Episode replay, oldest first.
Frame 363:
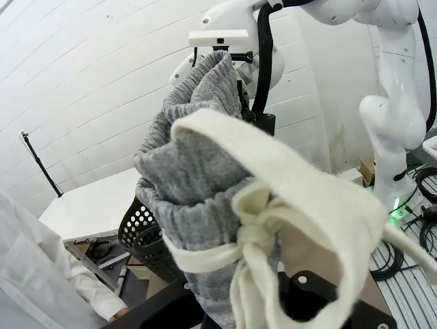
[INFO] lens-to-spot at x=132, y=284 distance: 6.2 feet
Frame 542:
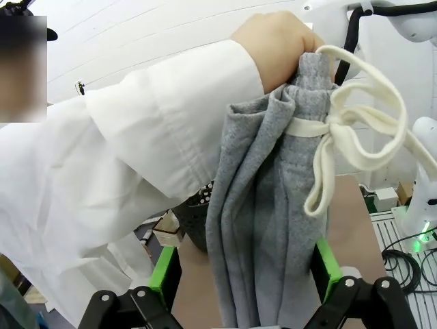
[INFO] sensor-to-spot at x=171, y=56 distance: 5.2 feet
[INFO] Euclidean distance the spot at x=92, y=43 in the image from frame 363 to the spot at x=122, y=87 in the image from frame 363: 1.3 feet
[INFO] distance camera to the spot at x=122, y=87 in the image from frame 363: 5.0 feet
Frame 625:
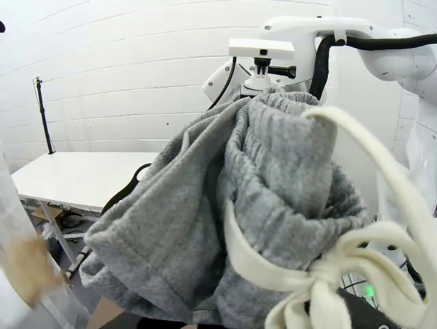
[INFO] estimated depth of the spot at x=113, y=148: 5.7 feet
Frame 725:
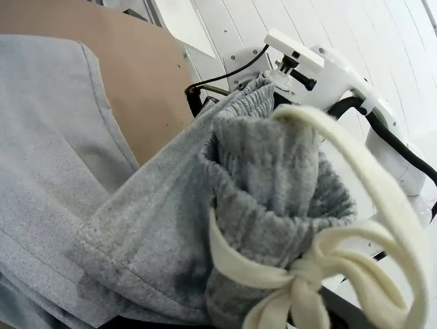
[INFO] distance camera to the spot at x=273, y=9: 4.4 feet
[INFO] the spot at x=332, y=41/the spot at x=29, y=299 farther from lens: the spot at x=332, y=41
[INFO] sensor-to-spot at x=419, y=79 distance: 4.0 feet
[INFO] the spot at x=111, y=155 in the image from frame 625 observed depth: 4.4 feet
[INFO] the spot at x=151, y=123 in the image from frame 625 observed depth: 5.4 feet
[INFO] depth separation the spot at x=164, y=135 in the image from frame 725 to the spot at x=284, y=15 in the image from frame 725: 2.7 feet
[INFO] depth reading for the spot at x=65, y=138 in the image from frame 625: 5.8 feet
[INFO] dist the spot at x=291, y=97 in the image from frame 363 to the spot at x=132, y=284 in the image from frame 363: 6.4 feet
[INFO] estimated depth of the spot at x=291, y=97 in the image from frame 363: 5.1 feet
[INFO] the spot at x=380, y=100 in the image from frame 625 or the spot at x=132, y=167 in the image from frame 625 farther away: the spot at x=380, y=100 in the image from frame 625
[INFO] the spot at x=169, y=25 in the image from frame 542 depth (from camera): 4.9 feet
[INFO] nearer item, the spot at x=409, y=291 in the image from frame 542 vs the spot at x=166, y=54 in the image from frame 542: the spot at x=409, y=291 in the image from frame 542
